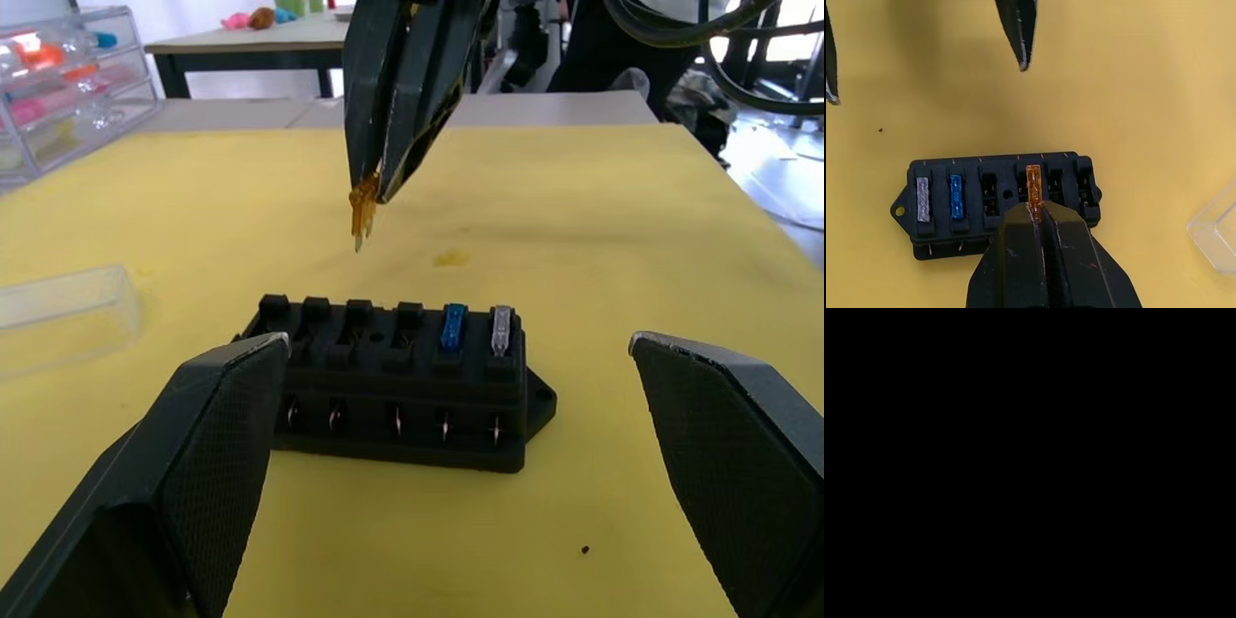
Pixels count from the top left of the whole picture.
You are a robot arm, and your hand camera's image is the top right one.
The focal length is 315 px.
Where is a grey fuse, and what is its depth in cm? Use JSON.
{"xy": [921, 199], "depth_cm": 13.8}
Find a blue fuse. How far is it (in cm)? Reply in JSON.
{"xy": [957, 196], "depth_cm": 14.1}
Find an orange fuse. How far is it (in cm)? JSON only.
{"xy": [1032, 180], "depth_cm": 10.9}
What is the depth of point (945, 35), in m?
0.187
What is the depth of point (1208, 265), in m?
0.187
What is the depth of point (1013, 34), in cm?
13.1
